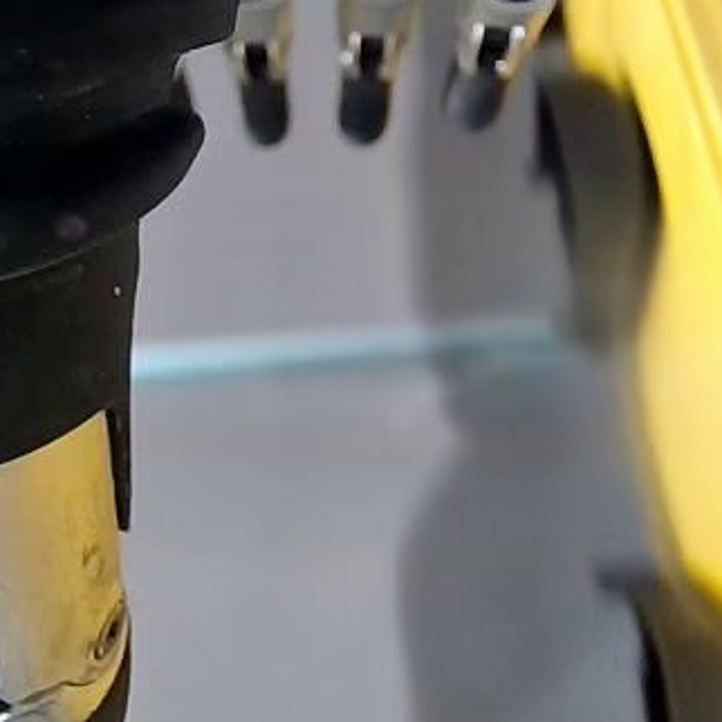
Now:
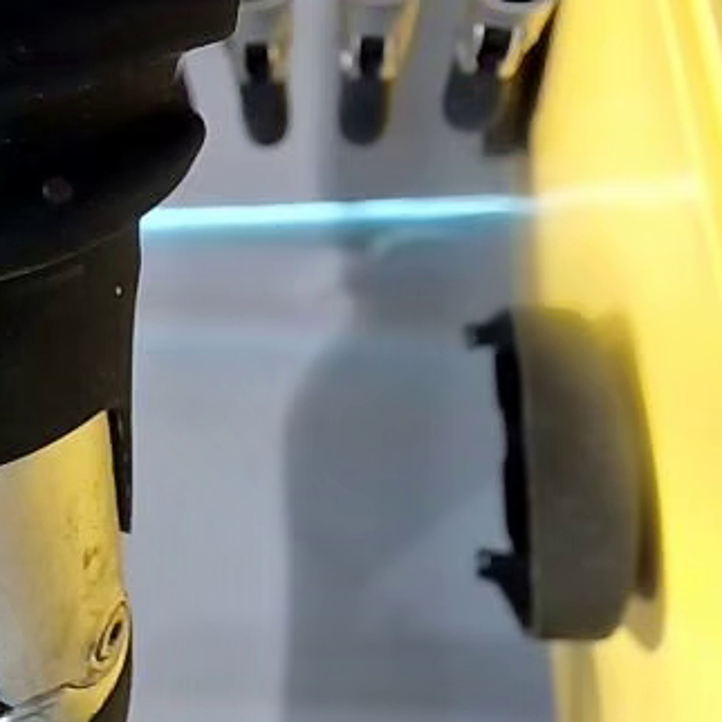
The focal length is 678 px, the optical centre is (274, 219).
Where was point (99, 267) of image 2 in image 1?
on the gripper
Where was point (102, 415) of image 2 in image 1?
on the gripper
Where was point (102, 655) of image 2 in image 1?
on the gripper
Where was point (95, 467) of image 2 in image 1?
on the gripper
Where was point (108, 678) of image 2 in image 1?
on the gripper
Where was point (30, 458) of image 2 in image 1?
on the gripper
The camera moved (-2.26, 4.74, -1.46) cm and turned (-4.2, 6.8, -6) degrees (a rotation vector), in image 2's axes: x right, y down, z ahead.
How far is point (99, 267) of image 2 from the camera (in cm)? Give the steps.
Same point in image 1: it moves with the camera, so can't triangulate
Depth by eye ≈ 7.0 cm
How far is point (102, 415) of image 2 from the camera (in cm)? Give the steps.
Same point in image 1: it moves with the camera, so can't triangulate
Depth by eye ≈ 8.1 cm
